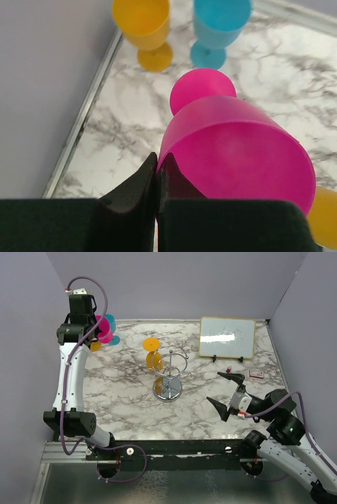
Input: Which sits closer to the camera, point column 44, row 191 or point column 279, row 155, in this frame?
Output: point column 279, row 155
Input: how much further back is point column 287, row 9 compared to point column 34, row 54
I need it in inches. Round it.
Output: 6 inches
Input: Need depth of point column 74, row 19 from the camera. I need it in inches. Round it.
Output: 16 inches
